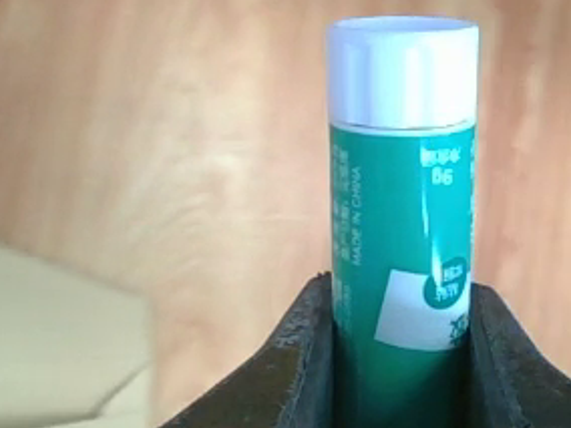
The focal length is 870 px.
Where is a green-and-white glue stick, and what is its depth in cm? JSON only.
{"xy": [401, 61], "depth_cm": 10.3}
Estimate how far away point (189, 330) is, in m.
0.284
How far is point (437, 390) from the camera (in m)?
0.118
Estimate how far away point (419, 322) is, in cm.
11.4
